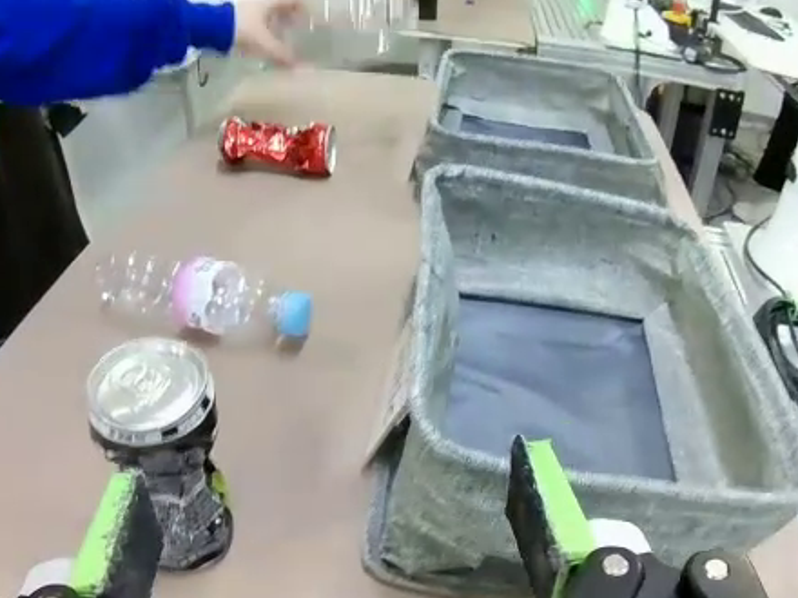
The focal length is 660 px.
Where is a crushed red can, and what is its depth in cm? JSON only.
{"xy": [296, 149], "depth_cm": 67.4}
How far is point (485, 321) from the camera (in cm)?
48.6
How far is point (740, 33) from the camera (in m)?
1.630
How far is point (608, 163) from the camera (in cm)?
52.7
